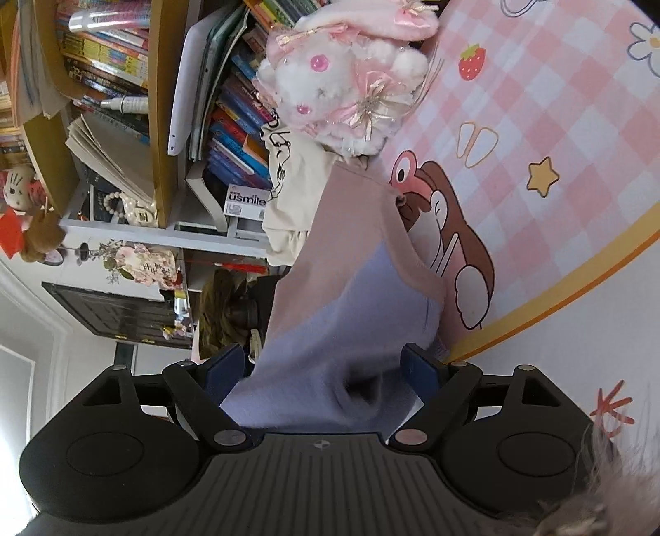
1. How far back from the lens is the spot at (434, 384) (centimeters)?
Approximately 9.7 centimeters.
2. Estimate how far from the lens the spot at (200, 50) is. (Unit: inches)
Approximately 11.3 inches.
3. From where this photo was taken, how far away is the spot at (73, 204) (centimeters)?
Approximately 57.5 centimeters.
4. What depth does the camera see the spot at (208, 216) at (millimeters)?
Approximately 698 millimeters.
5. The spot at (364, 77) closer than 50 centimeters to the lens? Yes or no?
Yes.
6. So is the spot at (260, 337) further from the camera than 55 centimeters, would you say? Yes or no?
Yes.
